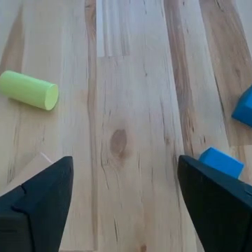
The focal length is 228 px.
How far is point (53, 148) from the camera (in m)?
0.242
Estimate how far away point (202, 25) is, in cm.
27.6
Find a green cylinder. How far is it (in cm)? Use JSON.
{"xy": [29, 90], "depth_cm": 24.0}
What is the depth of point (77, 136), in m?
0.244
